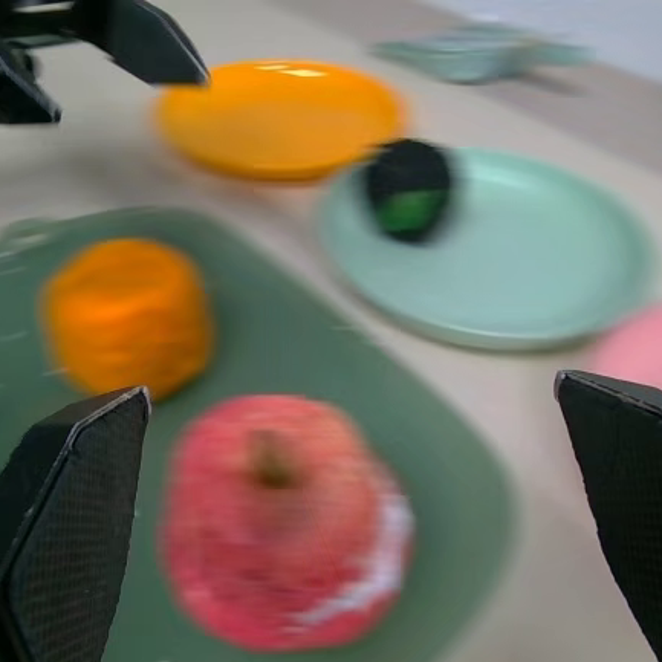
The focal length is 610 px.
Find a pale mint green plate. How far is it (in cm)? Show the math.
Pixel: (538, 260)
Edge pixels: (324, 249), (653, 249)
Span in the image = 653 - 324 = 329 px
Real span ≈ 18.5 cm
Distance = focal length × real span / span in the image = 610 × 18.5 / 329 = 34.3 cm
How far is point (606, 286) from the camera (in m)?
0.33
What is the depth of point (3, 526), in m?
0.06
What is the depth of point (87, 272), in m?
0.25
